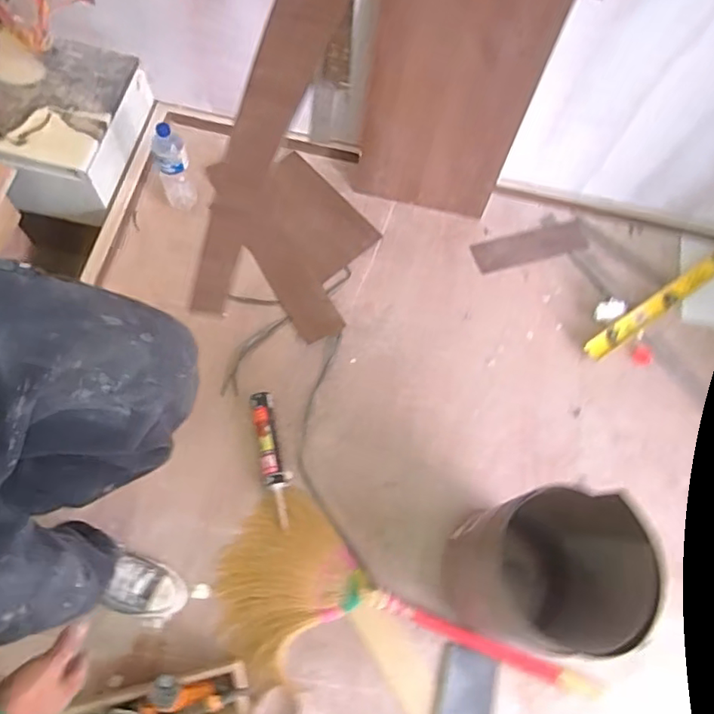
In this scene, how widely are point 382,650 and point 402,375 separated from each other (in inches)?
23.01

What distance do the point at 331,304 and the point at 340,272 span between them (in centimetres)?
8.6

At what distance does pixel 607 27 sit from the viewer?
1.073 m

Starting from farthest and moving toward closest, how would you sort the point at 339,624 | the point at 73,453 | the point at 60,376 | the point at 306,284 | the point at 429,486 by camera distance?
1. the point at 306,284
2. the point at 429,486
3. the point at 339,624
4. the point at 73,453
5. the point at 60,376

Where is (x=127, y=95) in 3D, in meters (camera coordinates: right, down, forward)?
(-0.572, -0.651, 1.415)

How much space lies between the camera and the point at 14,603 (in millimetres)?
603

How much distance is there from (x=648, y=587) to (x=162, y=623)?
887mm

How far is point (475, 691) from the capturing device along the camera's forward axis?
1105mm

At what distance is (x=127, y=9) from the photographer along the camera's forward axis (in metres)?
1.292

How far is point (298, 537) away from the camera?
3.930 feet

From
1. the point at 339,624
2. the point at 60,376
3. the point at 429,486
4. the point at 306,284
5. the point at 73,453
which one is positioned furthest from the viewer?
the point at 306,284

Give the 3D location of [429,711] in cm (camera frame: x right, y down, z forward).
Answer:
(14.0, 67.9, 109.0)

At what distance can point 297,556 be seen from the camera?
3.879 feet

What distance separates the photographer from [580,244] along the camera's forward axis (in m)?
1.479

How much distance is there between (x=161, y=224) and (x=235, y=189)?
208 millimetres

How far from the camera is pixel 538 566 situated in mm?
1153

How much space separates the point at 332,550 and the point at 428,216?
866mm

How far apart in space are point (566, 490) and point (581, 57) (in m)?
0.857

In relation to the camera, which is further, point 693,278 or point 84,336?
point 693,278

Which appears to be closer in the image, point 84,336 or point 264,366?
point 84,336

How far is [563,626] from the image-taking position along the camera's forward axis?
108.2 cm

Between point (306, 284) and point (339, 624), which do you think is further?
point (306, 284)

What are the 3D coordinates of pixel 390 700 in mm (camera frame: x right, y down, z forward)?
(65, 664, 1098)
